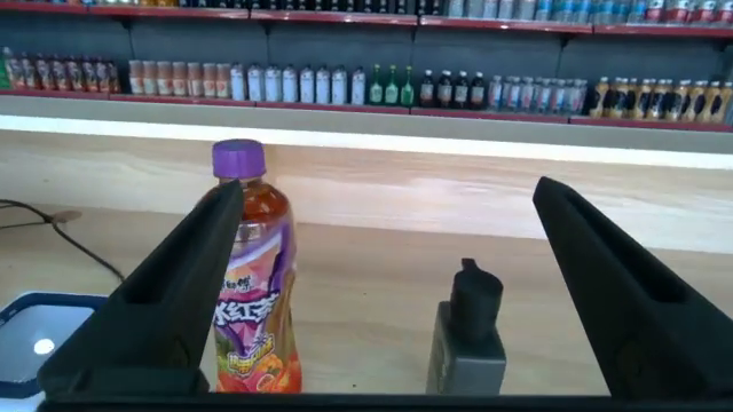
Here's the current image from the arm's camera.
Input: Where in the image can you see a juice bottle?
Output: (253, 274)
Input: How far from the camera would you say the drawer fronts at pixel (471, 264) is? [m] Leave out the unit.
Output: drawer fronts not found
